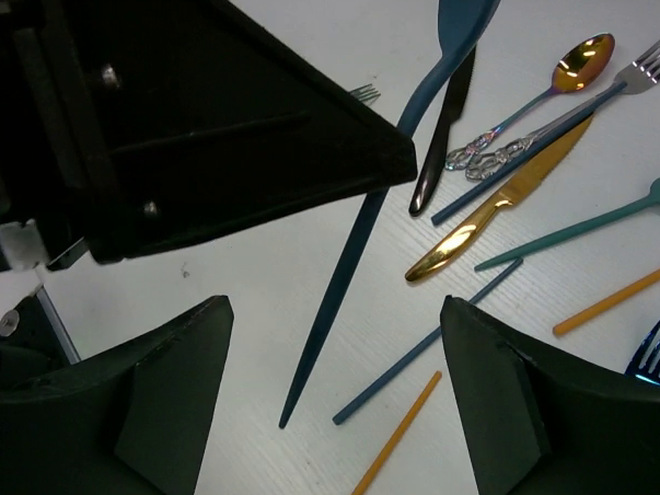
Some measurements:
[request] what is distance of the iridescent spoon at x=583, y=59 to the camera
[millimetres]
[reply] 345
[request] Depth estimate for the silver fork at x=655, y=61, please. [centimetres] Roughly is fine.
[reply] 34
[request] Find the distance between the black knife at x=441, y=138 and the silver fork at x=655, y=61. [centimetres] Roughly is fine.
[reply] 17
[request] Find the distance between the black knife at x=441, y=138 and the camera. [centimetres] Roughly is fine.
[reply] 38
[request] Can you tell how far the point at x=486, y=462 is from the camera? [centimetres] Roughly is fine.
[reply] 10
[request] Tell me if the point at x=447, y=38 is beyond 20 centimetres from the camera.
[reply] nope
